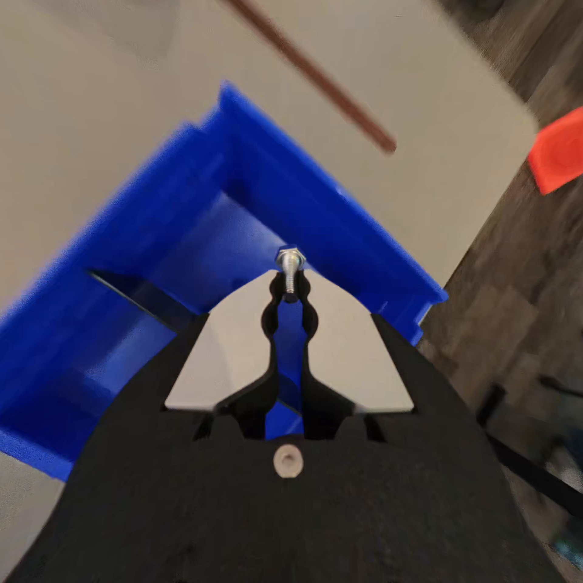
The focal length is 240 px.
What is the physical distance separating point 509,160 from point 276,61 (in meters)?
0.32

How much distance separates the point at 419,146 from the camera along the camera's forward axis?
0.956 ft

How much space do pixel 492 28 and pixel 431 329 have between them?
4.676ft

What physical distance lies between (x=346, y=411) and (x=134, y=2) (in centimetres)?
37.2

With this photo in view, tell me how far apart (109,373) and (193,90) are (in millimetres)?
283

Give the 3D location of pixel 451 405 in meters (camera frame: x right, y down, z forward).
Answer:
(0.042, 0.030, 0.064)

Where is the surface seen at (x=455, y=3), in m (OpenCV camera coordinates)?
(0.732, -1.283, 1.088)

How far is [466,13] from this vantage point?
3.615 feet

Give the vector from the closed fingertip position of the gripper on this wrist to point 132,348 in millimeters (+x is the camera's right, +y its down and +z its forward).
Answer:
(-151, 64, 89)

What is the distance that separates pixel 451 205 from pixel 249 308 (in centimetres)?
32.0

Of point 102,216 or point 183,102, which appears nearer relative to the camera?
point 102,216

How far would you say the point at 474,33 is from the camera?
3.661 ft

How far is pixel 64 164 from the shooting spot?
0.22m

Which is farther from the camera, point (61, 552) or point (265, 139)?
point (265, 139)

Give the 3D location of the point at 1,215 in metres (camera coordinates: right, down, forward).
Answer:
(-0.248, -0.065, 0.209)

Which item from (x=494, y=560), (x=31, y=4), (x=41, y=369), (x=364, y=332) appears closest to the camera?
(x=494, y=560)

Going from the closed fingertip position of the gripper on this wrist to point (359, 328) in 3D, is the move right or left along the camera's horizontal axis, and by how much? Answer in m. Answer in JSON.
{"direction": "right", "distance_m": 0.025}

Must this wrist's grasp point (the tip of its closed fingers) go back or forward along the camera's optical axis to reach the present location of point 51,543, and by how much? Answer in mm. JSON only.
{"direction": "back", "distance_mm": 101}

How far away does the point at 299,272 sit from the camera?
0.14 m

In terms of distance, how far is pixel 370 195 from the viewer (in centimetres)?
28.1

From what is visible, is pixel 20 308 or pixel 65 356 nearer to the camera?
pixel 20 308

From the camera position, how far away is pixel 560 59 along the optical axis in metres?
1.22

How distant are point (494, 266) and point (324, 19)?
53.87 inches

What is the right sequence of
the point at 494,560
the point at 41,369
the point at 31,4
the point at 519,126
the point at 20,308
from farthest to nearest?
the point at 519,126 → the point at 31,4 → the point at 41,369 → the point at 20,308 → the point at 494,560

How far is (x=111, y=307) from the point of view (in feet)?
0.70

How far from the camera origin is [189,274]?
24.0 cm

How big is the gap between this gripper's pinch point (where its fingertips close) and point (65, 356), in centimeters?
21.0
